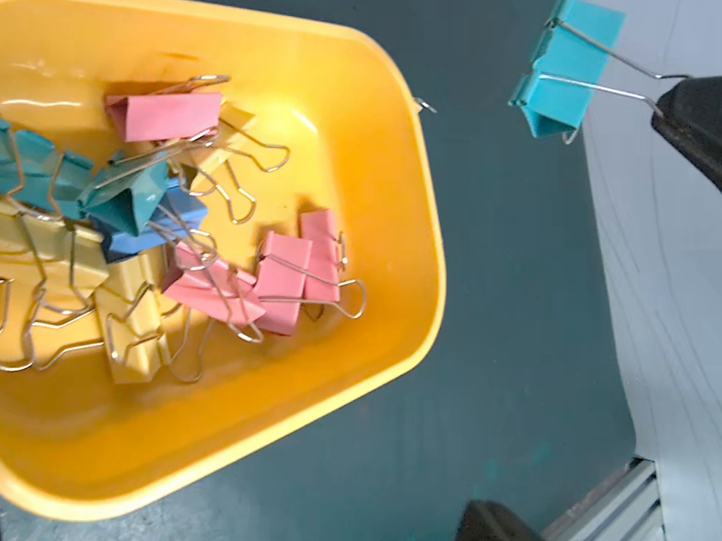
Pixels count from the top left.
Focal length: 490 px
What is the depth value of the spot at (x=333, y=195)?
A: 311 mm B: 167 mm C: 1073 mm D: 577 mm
A: 311 mm
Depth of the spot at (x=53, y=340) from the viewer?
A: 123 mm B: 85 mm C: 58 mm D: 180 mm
D: 180 mm
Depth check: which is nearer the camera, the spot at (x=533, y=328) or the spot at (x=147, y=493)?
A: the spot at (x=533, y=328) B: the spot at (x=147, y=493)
B: the spot at (x=147, y=493)
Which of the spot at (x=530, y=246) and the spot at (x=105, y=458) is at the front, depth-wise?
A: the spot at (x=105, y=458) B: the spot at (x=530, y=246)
A: the spot at (x=105, y=458)
